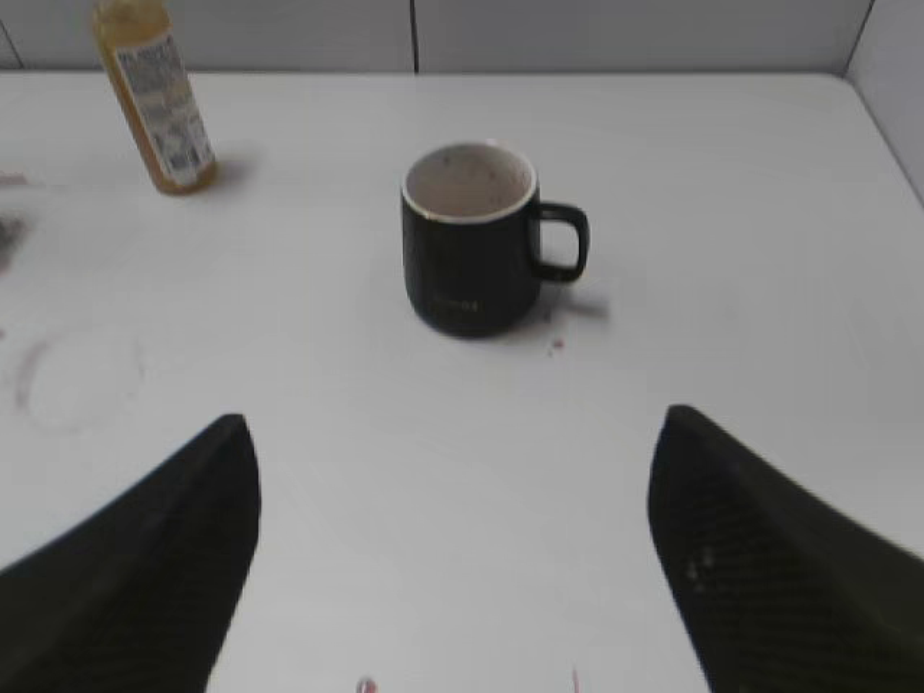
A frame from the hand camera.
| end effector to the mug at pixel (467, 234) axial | 274mm |
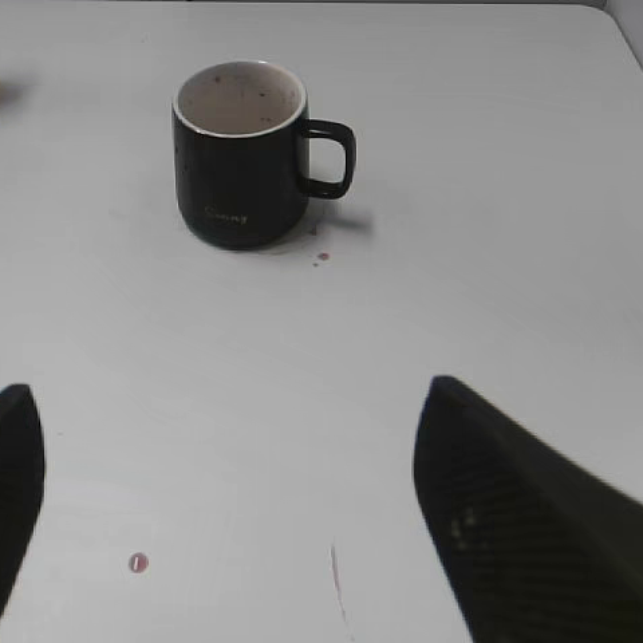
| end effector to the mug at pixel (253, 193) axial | 285mm |
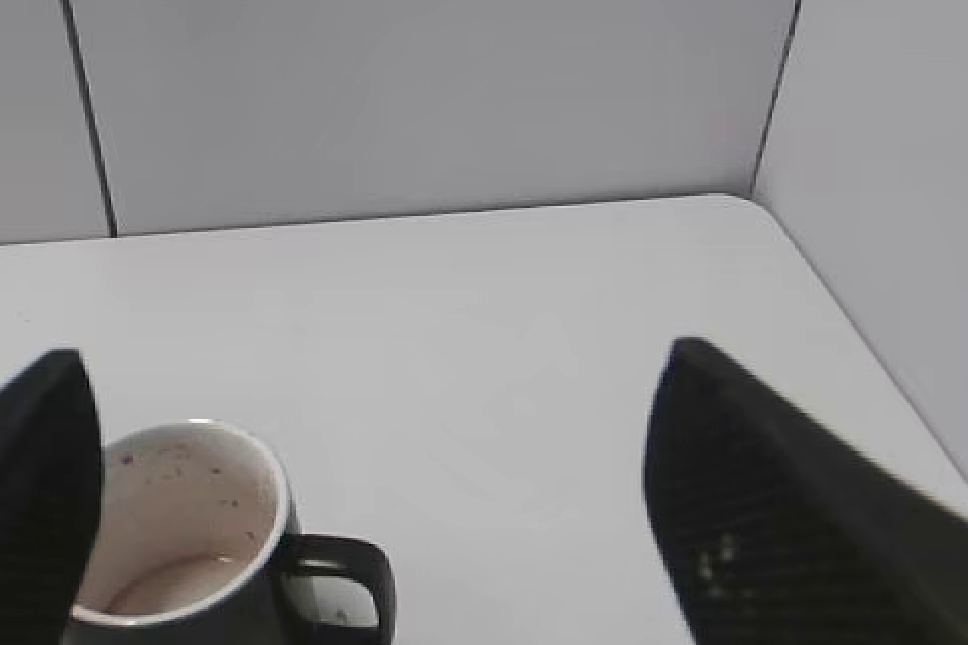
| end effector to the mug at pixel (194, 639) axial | 111mm |
